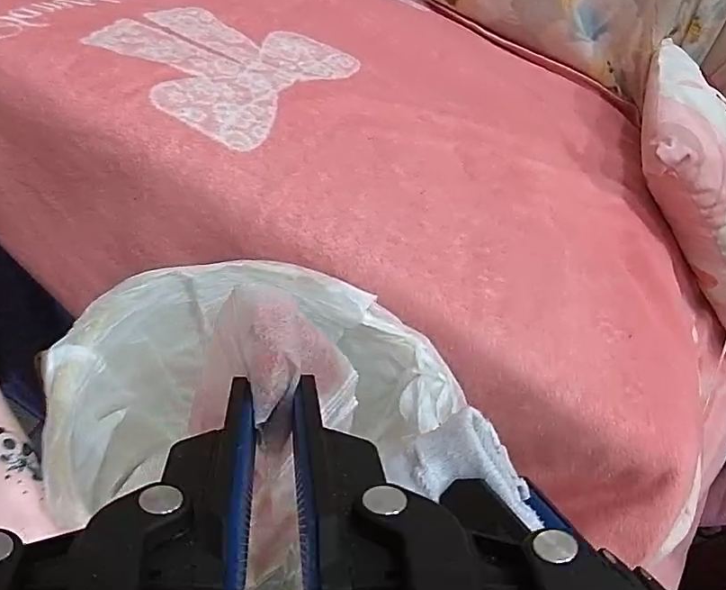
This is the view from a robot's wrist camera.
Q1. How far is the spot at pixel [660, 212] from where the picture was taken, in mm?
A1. ~676 millimetres

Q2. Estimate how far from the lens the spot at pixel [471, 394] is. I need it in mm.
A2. ~413 millimetres

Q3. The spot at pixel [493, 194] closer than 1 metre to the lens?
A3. Yes

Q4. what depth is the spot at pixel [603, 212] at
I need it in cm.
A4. ~58.4 centimetres

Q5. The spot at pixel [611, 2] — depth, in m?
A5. ~0.770 metres

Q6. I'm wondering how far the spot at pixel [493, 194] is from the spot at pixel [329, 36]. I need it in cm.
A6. ~29.5 centimetres

